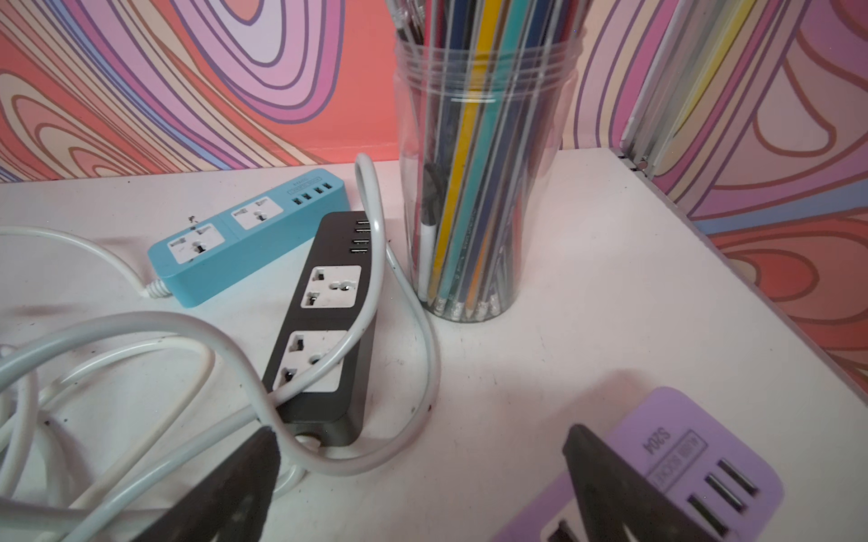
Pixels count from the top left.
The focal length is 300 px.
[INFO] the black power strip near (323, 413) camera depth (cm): 14.4
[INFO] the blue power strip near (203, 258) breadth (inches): 2.3
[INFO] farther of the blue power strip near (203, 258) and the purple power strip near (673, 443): blue power strip
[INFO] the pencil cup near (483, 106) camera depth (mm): 120
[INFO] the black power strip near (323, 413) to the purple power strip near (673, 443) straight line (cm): 15.3
